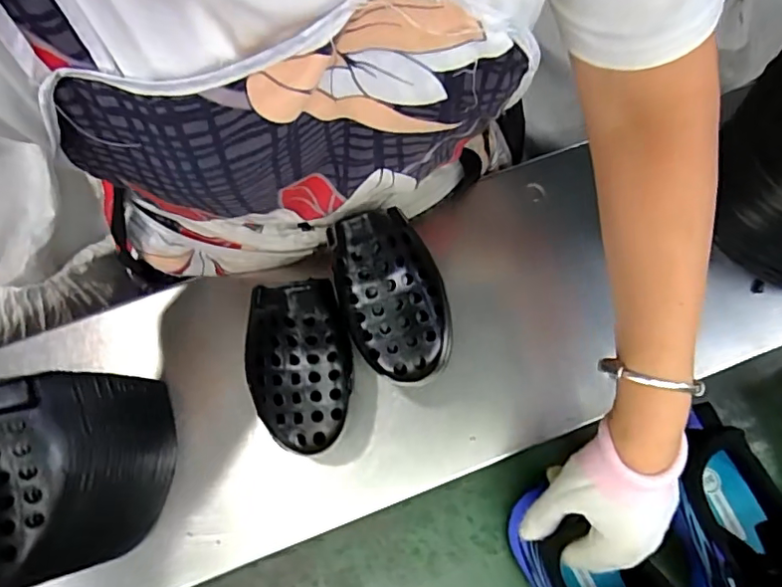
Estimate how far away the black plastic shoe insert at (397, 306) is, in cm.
39.1
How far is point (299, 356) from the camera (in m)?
0.387
